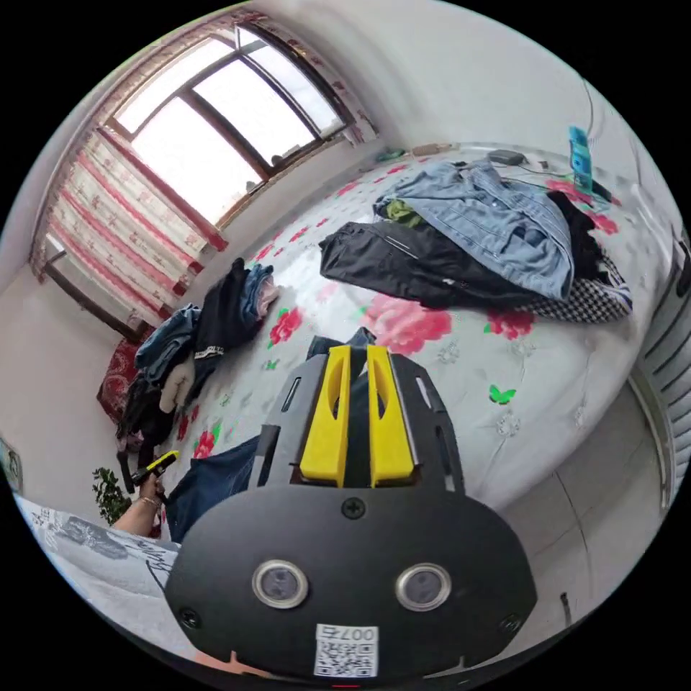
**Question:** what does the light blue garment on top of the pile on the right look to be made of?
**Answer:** It looks like denim.

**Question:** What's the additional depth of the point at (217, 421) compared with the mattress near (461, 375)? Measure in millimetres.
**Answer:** 269

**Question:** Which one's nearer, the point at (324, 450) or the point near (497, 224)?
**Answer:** point at (324, 450)

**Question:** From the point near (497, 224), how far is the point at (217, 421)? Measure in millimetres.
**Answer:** 844

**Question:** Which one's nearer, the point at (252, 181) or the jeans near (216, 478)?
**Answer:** jeans near (216, 478)

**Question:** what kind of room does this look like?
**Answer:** a bedroom

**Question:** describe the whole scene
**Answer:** Fisheye view of a room with clothes heaped in piles on a pale floral-covered surface, next to a window with patterned curtains. A black gripper with yellow jaws is in the foreground over some dark fabric. At the lower left, a person's hand is by another black and yellow device.

